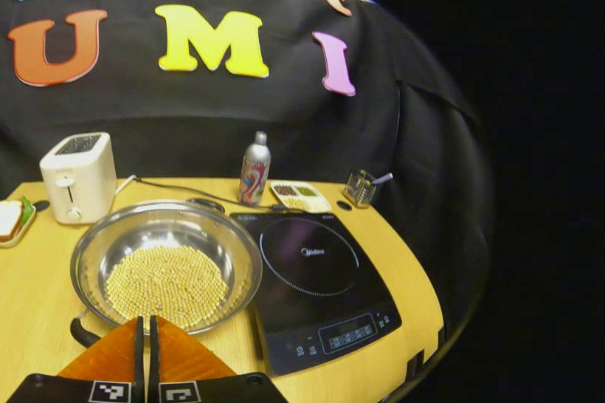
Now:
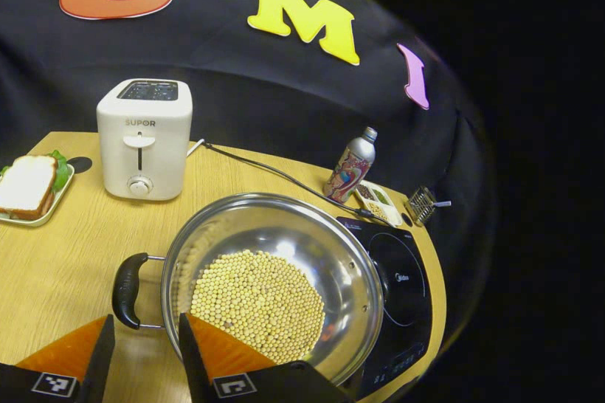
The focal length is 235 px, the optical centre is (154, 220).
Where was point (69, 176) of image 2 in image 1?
[32, 213]
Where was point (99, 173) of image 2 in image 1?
[51, 209]
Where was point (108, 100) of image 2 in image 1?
[48, 157]
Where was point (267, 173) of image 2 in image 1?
[184, 193]
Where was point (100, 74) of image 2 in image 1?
[53, 133]
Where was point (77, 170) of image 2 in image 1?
[38, 209]
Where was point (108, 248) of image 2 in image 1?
[57, 258]
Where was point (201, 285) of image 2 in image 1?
[112, 271]
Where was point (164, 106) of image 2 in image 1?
[85, 156]
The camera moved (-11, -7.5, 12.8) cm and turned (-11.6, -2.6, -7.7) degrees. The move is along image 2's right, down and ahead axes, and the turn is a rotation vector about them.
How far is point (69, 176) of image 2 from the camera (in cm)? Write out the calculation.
Same point in image 1: (32, 213)
Lens distortion: too large to triangulate
Depth by eye ≈ 36.6 cm
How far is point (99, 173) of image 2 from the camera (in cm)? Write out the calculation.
Same point in image 1: (51, 209)
Lens distortion: too large to triangulate
Depth by eye ≈ 39.8 cm
